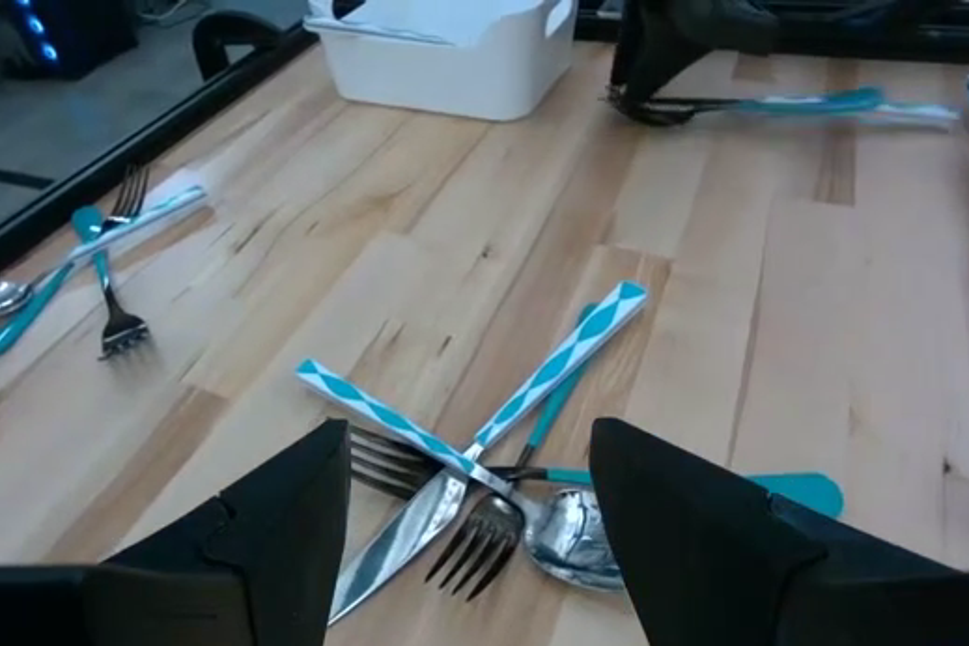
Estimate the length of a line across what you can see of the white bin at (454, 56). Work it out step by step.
True span ≈ 20.1 cm
Edge pixels: (327, 60), (570, 60)
Span in pixels = 570 − 327 = 243 px
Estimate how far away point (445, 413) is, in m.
0.284
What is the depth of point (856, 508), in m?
0.230
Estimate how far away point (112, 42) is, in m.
3.209
